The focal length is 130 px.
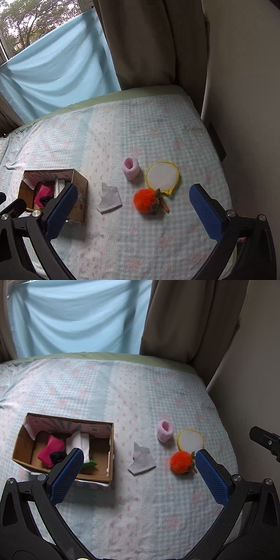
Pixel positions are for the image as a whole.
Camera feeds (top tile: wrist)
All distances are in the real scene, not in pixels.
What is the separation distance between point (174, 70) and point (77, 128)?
2.131ft

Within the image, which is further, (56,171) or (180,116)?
(180,116)

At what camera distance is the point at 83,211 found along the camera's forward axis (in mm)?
375

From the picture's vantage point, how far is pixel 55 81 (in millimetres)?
871

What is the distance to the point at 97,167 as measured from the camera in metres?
0.49

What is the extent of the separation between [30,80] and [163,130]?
1.22 metres

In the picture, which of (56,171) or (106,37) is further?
(106,37)

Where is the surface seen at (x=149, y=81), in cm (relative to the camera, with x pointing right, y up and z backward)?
(6.1, 37.0, -77.4)

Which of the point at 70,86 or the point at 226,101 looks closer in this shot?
the point at 226,101

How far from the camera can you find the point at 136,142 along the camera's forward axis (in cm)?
53.1

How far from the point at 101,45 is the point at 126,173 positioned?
0.88 metres

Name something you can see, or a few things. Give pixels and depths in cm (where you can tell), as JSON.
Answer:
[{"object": "cardboard box", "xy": [79, 183], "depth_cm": 39.9}, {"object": "wall", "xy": [261, 108]}, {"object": "orange fluffy pom-pom", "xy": [145, 201], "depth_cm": 32.8}, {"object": "pink fuzzy cuff", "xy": [131, 168], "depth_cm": 43.4}]

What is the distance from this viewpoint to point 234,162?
0.51m

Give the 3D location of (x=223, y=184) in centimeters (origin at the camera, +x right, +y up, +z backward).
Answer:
(27.1, -13.8, -34.1)

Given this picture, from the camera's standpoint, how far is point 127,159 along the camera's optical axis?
17.24 inches

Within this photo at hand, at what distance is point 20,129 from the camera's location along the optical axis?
0.83 m

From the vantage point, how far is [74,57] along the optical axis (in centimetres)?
75.7

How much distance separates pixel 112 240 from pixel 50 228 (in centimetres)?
35.8
